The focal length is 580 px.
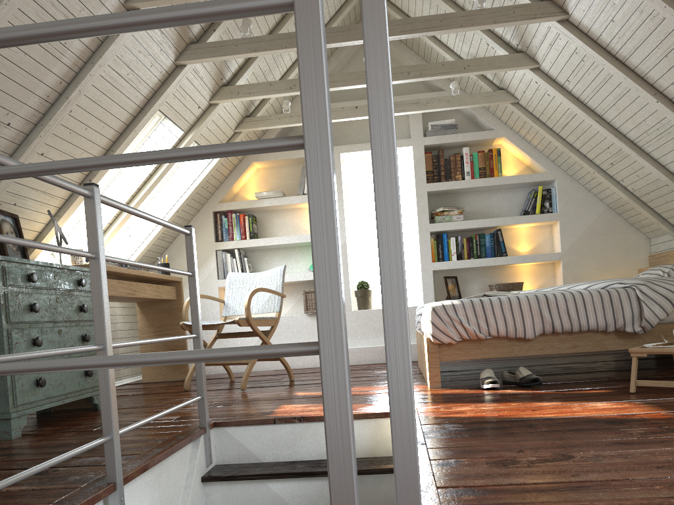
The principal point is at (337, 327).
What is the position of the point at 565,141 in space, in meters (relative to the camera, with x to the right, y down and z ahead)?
(1.66, -1.36, 4.20)

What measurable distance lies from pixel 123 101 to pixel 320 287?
2889 mm

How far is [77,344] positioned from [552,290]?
2.49 meters

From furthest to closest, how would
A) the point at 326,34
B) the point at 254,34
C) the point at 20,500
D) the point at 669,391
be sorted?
the point at 254,34
the point at 326,34
the point at 669,391
the point at 20,500

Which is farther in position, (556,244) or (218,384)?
(556,244)

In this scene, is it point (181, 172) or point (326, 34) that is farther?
point (181, 172)

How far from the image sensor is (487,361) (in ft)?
13.9

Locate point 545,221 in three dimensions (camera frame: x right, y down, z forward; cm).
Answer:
(170, -86, 471)

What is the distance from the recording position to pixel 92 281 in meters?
1.58

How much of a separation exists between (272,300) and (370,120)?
321 cm

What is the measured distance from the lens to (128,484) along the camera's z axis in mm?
1763

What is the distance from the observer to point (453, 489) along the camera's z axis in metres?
1.32

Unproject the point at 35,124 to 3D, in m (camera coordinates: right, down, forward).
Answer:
(-1.41, -0.95, 2.70)

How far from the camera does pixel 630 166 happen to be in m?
3.85

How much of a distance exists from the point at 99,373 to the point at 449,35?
3.63 m

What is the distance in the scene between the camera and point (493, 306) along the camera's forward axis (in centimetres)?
292

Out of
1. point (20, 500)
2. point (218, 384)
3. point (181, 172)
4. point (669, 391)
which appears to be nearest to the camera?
point (20, 500)

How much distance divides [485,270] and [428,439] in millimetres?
3380

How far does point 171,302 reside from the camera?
452 cm

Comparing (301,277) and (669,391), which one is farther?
(301,277)

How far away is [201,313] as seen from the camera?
4993 mm

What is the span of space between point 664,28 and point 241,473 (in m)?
2.69

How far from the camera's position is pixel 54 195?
3199 mm
